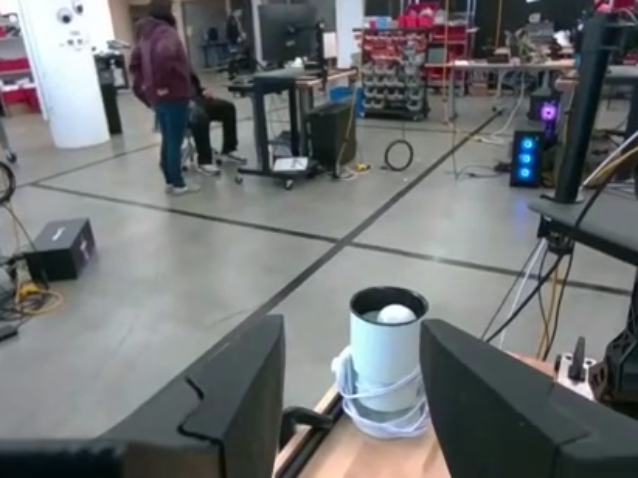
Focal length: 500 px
The distance from the camera to the point at (291, 134) is four hundred fifty-seven centimetres.
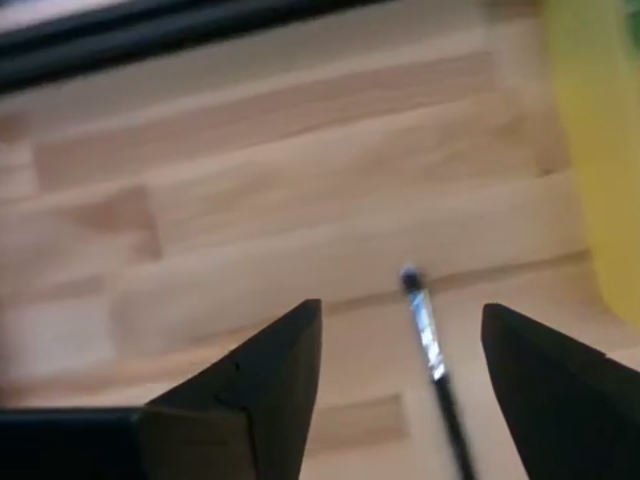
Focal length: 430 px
The distance from the camera to the point at (26, 206) is twenty-three centimetres.
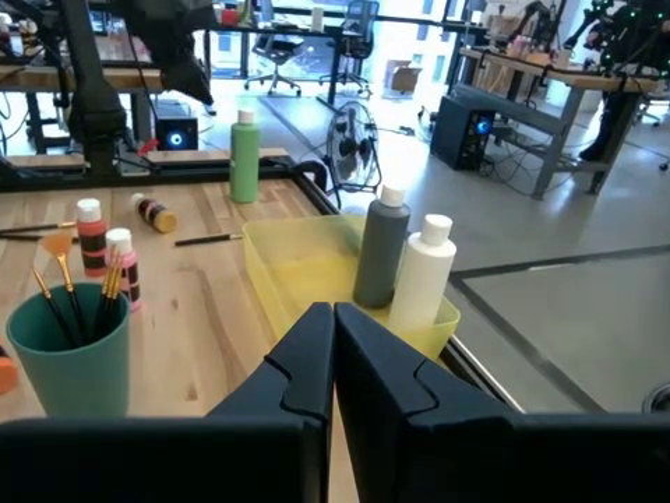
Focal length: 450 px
The distance from the camera to the point at (380, 52) is five hundred fifteen centimetres.
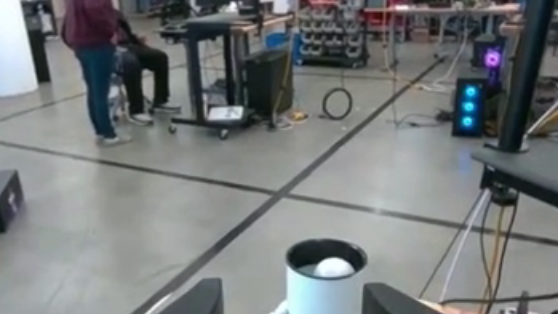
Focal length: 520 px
The distance from the camera to the point at (48, 172) is three hundred seventy-two centimetres.
